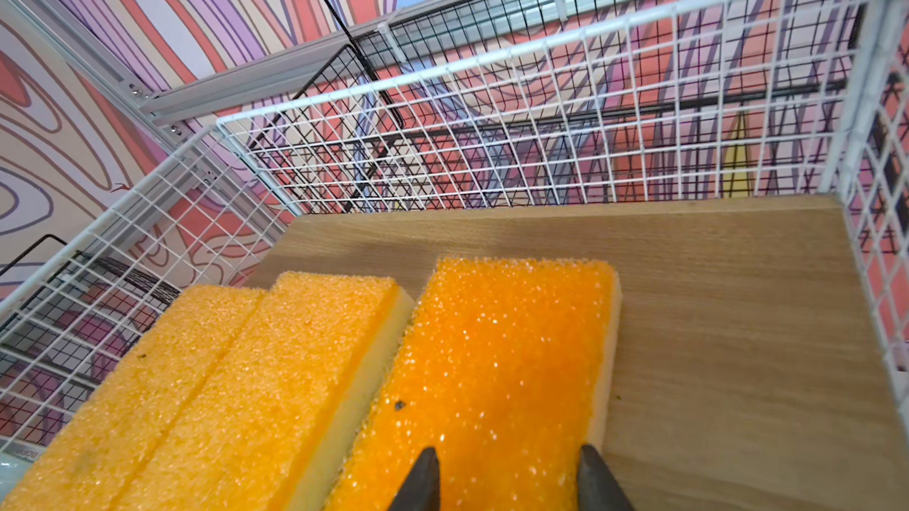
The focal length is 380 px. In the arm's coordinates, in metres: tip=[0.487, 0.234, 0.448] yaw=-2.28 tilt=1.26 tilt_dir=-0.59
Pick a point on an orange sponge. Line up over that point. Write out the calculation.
Orange sponge: at (495, 389)
Where the gripper would land: (498, 468)
Error right in the image ≈ 0.000 m
Error up in the image ≈ 0.018 m
Image right, in the arm's axes = (cos(yaw), sin(yaw)) = (cos(-2.28), sin(-2.28)) = (-0.651, -0.759)
Image up, in the arm's axes = (-sin(yaw), cos(yaw)) = (0.759, -0.651)
Move = error right × image right + error up × image up = 0.000 × (-0.651, -0.759) + 0.018 × (0.759, -0.651) = (0.014, -0.012) m
New position = tip + move = (0.487, 0.234) + (0.014, -0.012) = (0.501, 0.222) m
Distance to move = √(0.014² + (-0.012)²) = 0.018 m
Lined up before moving (within 0.02 m)? 0.018 < 0.02, so yes
